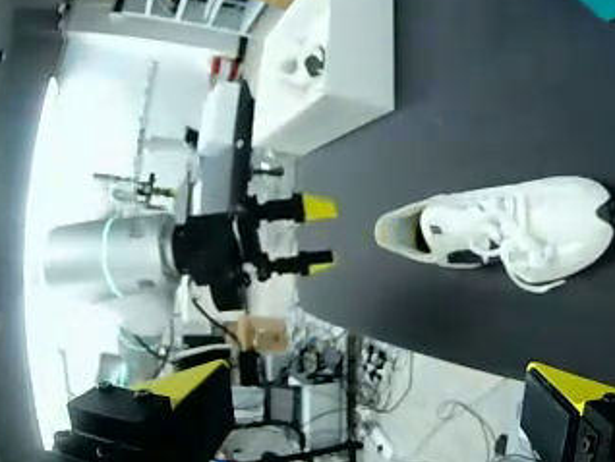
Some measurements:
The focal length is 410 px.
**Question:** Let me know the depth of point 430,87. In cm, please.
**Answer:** 60.3

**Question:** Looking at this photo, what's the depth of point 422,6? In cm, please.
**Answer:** 62.3

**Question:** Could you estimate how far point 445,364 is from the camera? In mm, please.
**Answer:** 1551

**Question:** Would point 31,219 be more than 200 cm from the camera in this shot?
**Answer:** Yep.

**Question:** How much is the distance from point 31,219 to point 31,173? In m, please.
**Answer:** 0.531

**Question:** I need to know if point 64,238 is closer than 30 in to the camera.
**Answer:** Yep.

